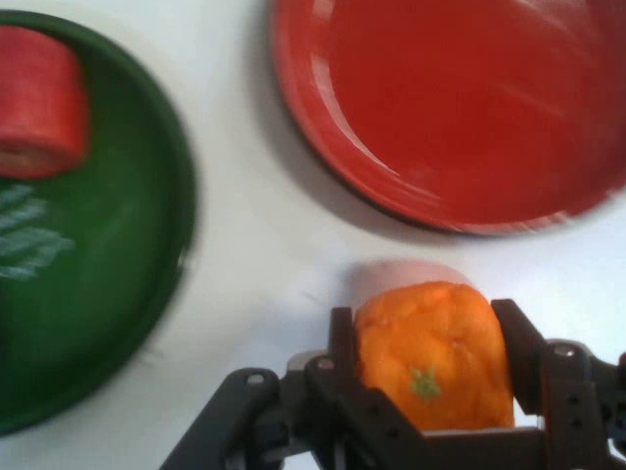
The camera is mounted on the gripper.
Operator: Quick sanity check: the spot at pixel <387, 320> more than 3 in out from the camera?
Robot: yes
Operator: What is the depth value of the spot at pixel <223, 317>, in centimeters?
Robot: 33.0 cm
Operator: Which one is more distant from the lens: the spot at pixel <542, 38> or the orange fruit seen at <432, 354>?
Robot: the spot at pixel <542, 38>
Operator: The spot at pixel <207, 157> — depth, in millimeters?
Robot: 344 mm
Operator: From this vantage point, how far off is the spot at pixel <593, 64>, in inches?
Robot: 14.3 in
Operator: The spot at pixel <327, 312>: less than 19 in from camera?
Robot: yes
